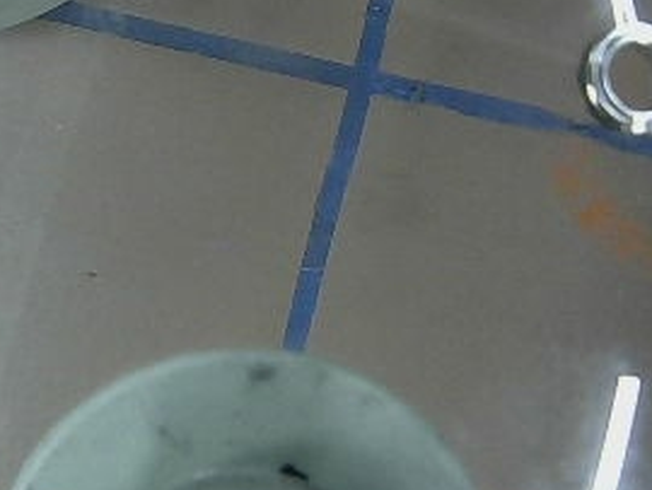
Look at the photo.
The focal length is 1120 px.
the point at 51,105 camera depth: 472 mm
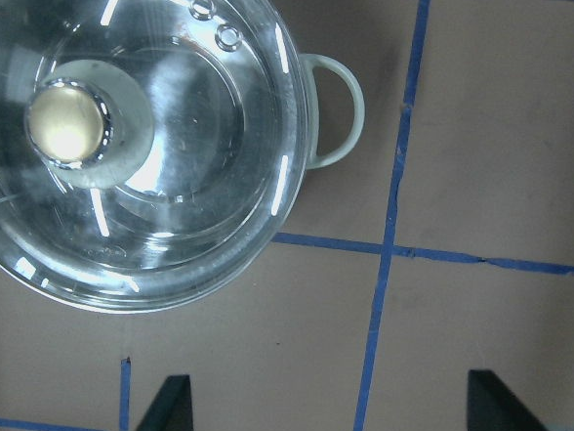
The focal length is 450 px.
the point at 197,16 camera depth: 341 mm
